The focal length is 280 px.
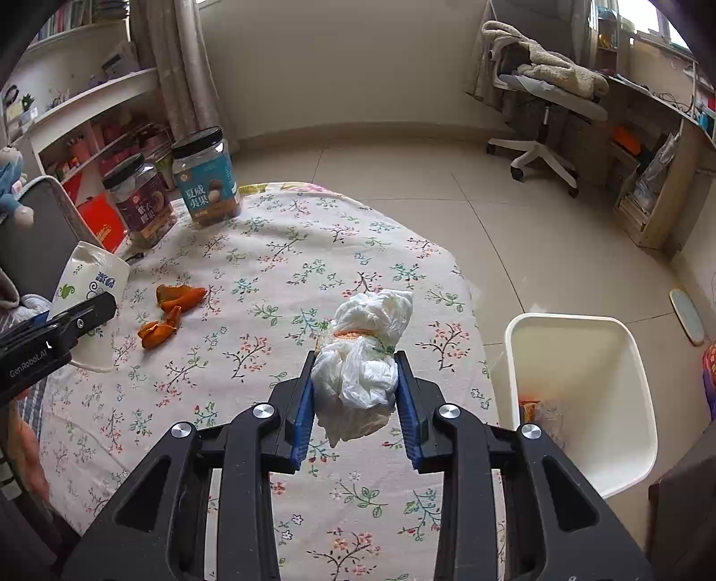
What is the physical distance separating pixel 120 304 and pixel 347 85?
1.480 m

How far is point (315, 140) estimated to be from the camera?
1.450m

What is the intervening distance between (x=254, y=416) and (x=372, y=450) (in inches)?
6.47

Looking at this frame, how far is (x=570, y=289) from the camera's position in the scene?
63.1 cm

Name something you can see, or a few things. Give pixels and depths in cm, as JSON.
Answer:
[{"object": "floor tiles", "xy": [403, 179], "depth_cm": 105.8}, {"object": "crumpled bag", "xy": [362, 357], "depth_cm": 9.8}, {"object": "chair", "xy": [550, 99], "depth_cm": 69.9}]

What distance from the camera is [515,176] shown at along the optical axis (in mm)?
1066

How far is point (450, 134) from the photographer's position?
1.390 m

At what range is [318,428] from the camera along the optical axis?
0.216m

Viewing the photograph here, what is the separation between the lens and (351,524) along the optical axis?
0.517 feet

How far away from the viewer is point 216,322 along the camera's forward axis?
297mm

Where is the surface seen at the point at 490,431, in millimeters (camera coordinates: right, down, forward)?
(40, 42, 69)

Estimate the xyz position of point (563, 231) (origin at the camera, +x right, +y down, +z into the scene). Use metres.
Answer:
(0.774, -0.229, 0.811)

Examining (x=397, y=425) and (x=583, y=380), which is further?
(x=583, y=380)

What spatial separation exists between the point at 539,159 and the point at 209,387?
1.775 meters

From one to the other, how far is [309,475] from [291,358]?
117 mm

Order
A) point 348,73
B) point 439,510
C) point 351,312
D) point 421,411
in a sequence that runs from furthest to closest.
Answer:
point 348,73 > point 439,510 > point 351,312 > point 421,411

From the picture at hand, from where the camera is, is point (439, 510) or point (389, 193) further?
point (389, 193)

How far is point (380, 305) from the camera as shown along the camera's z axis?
10.9 cm
